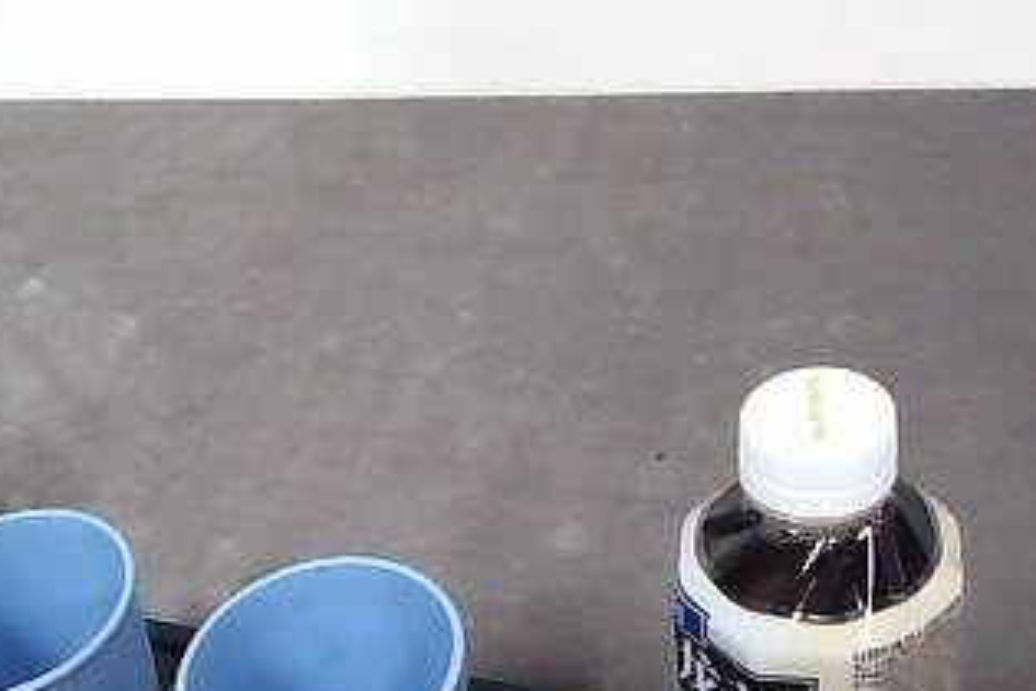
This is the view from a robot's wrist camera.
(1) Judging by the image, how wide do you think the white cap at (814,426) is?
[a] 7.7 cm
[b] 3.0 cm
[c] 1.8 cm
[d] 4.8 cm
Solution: [b]
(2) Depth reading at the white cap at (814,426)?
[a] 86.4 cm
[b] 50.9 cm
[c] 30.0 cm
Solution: [c]
